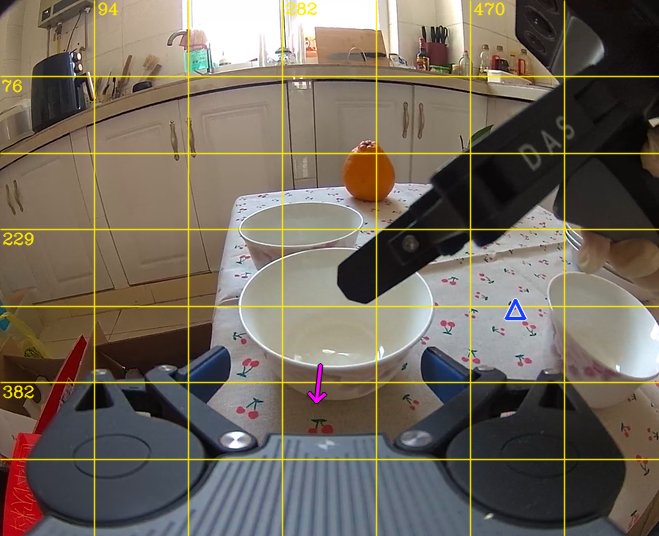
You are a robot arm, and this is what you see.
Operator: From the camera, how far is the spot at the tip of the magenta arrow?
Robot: 17.6 centimetres
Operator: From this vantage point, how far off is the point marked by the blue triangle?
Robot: 23.8 centimetres
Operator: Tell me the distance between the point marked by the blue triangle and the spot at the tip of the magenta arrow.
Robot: 19.2 centimetres
